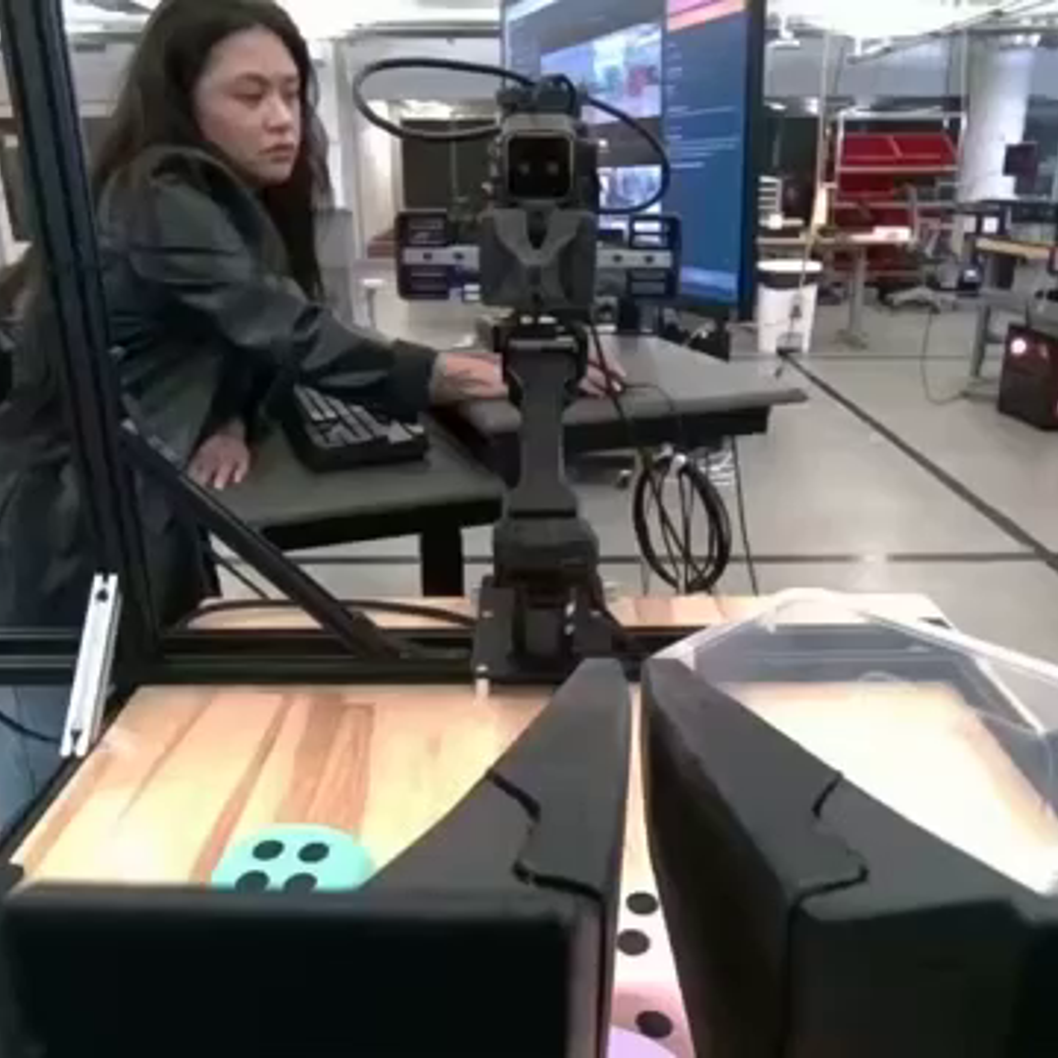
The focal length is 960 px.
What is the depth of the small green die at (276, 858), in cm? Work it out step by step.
True size ~ 7.9 cm
Endpoints: (221, 858), (368, 858)
Size in the image = 368 - 221 = 147 px
Distance = focal length * true size / size in the image = 960 * 7.9 / 147 = 51.6 cm
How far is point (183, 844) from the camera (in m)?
0.64
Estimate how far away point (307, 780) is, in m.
0.71
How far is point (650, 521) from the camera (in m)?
2.11
